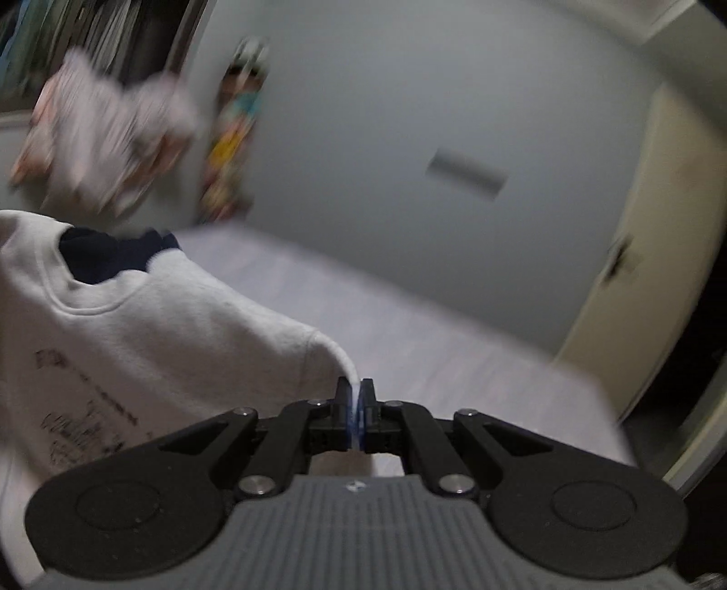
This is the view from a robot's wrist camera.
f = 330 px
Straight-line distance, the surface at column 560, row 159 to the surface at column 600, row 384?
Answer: 1.50 m.
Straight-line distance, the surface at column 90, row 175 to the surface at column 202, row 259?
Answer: 0.72 m.
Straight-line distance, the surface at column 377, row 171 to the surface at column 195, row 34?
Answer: 1.44 m.
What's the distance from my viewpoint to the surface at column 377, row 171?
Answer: 1.88 m.
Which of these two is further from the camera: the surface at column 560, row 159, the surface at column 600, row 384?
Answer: The surface at column 600, row 384.
